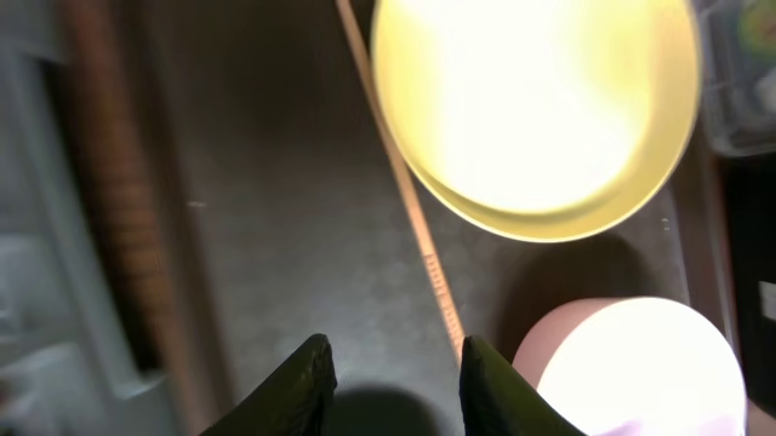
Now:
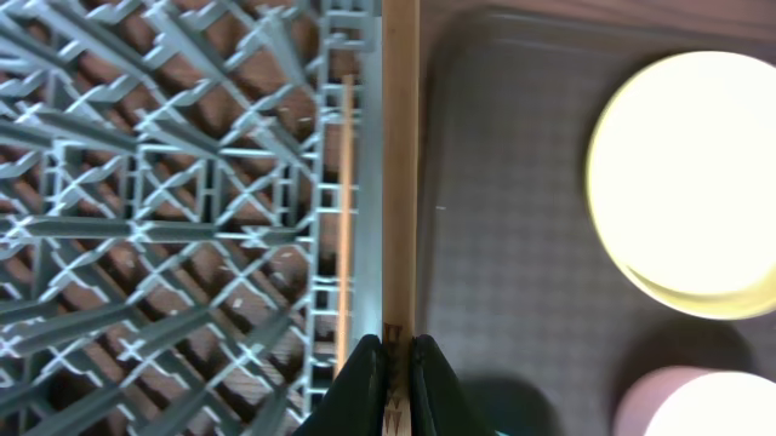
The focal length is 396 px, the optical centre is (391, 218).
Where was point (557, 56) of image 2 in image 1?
out of view
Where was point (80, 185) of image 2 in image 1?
out of view
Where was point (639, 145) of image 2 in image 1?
[451, 38]
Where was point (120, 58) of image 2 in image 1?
out of view
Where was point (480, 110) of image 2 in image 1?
[215, 46]
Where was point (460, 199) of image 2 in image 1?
[224, 181]
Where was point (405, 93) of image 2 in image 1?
moved
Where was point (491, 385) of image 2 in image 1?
[346, 406]
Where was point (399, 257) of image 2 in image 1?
moved
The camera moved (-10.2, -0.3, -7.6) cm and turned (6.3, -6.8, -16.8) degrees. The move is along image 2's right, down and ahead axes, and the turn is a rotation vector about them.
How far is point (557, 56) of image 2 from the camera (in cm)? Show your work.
Match in image 1: out of view, so can't triangulate
Estimated depth ≈ 28.7 cm
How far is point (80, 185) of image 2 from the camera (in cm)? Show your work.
Match in image 1: out of view, so can't triangulate
Estimated depth ≈ 25.0 cm
